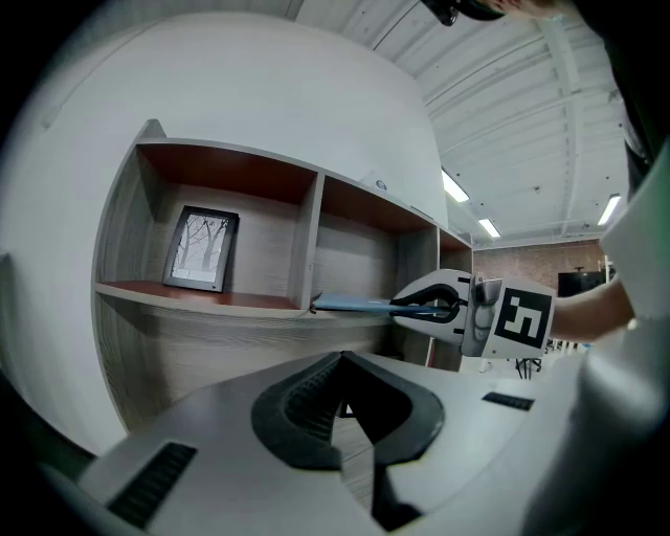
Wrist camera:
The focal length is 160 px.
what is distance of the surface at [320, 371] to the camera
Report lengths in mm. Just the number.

81

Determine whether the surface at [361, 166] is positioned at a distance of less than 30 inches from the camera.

yep

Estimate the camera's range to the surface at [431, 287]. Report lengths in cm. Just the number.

19.4

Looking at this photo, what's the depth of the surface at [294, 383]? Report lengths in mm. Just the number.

63

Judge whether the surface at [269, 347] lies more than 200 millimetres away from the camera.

yep

